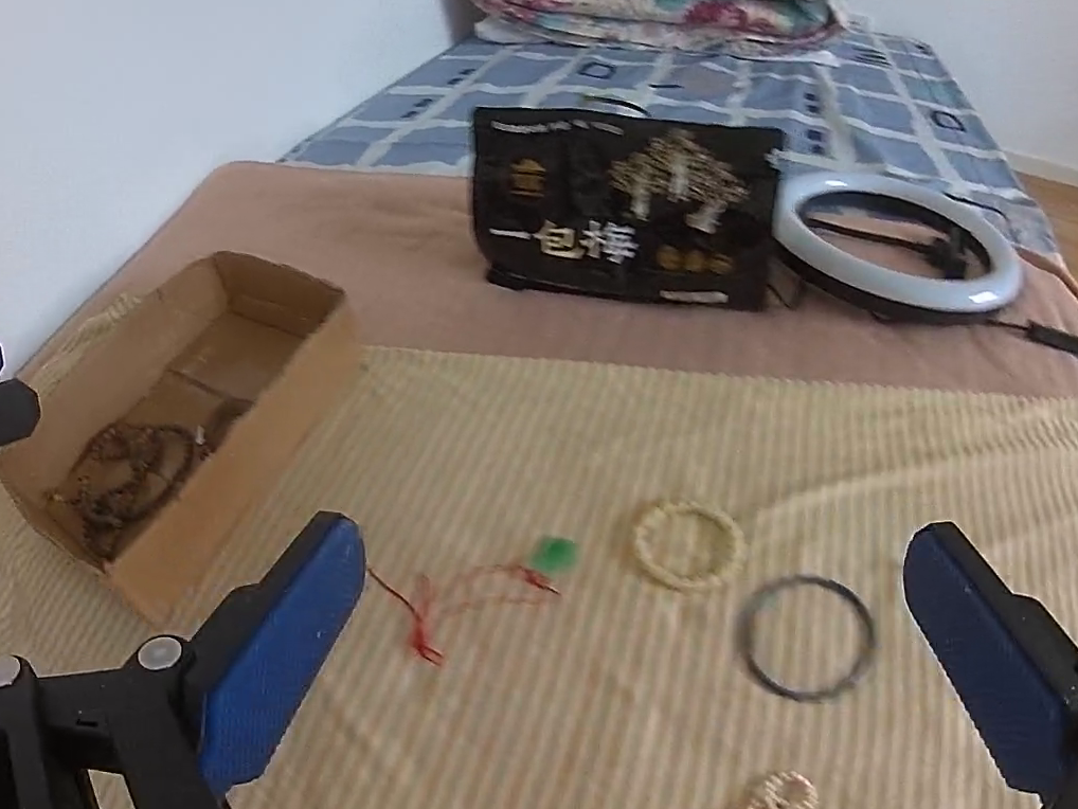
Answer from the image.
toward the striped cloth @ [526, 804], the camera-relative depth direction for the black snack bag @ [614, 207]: closer
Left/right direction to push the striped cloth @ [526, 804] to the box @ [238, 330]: left.
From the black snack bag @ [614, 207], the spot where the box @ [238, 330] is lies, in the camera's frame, 30.5 centimeters left, 9.2 centimeters down and 1.8 centimeters back.
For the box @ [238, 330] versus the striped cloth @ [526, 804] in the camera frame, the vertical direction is up.
